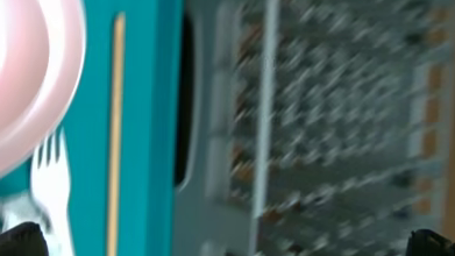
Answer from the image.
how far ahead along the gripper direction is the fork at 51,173 Approximately 13.9 centimetres
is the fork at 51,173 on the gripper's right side No
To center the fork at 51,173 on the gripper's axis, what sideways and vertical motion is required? Left 11.8 centimetres, then down 7.9 centimetres
